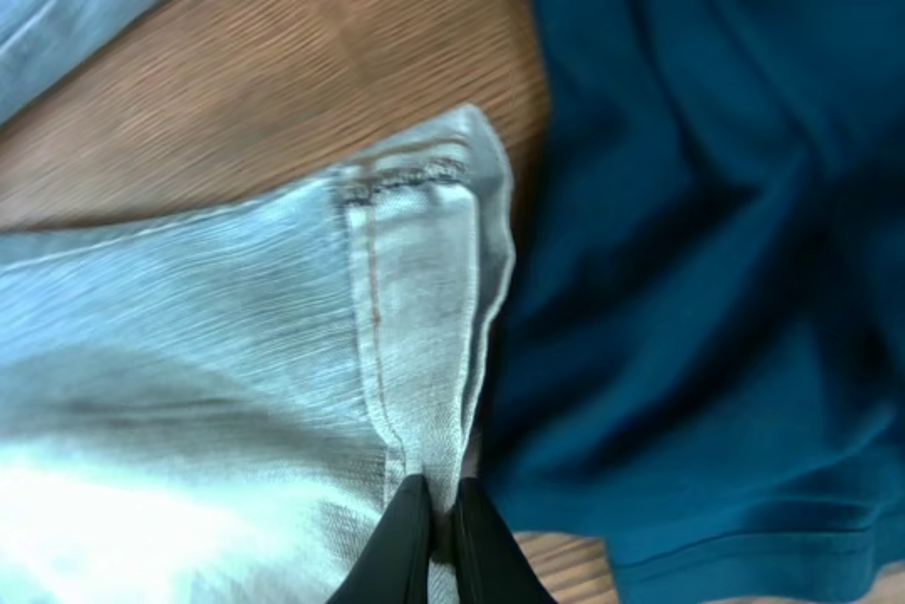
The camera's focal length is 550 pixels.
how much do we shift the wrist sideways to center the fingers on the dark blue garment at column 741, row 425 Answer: To line the gripper up with the dark blue garment at column 741, row 425, it needs to move 10.7 centimetres right.
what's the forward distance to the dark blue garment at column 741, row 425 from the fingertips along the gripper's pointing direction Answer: In the gripper's forward direction, the gap from the tips to the dark blue garment at column 741, row 425 measures 9.1 centimetres.
